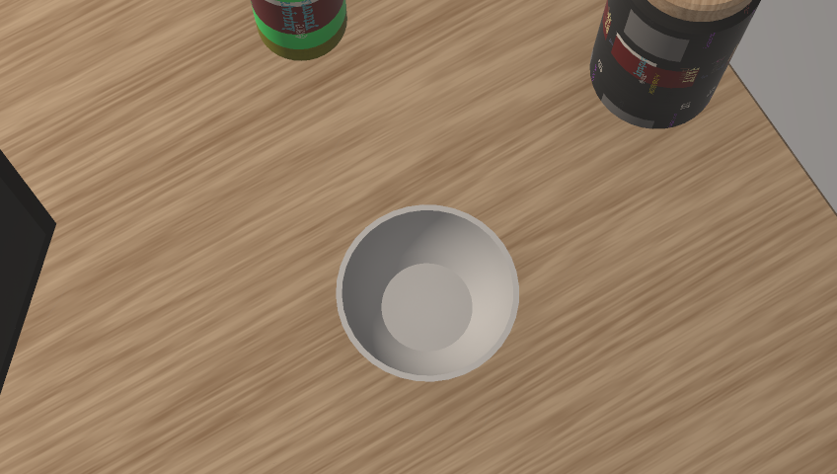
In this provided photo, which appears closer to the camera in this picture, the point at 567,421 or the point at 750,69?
the point at 567,421

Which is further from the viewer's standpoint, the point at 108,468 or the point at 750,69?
the point at 750,69

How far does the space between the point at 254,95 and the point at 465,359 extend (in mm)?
190

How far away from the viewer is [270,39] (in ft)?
2.54

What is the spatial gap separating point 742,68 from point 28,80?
93.3 centimetres

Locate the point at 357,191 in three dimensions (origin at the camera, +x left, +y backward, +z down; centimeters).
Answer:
(3.3, -76.5, -2.5)

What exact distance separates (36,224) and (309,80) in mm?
202

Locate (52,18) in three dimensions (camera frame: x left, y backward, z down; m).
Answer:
(0.204, -0.795, -0.122)

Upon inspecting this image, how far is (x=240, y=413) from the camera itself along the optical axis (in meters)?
0.73

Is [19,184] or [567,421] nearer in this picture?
[19,184]

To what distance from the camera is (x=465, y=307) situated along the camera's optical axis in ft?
2.43

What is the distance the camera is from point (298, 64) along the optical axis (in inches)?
31.00

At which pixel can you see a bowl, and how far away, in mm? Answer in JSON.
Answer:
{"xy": [427, 292], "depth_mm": 744}

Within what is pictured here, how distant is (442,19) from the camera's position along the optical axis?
0.80 meters

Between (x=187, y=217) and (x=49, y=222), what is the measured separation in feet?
0.38

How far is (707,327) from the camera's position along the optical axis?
2.440ft

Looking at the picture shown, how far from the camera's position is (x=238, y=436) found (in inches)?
28.54

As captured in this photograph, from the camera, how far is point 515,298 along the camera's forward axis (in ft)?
2.34
